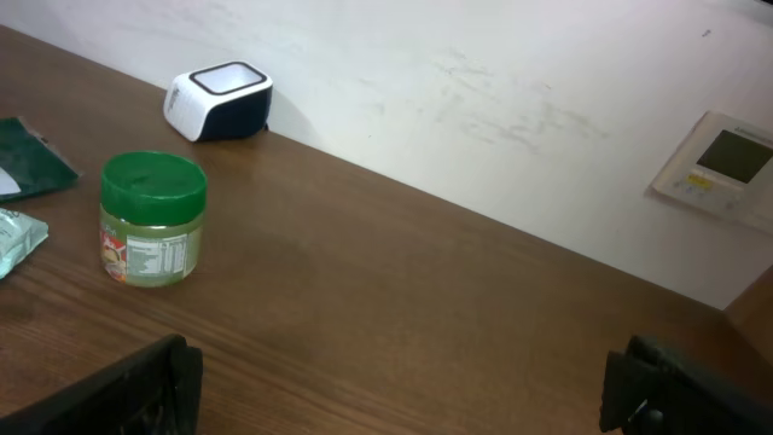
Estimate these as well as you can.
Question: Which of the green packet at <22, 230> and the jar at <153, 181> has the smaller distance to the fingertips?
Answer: The jar.

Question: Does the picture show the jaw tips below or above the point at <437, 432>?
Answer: Above.

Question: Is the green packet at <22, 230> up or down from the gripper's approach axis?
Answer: Down.

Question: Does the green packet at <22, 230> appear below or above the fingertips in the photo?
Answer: Above.

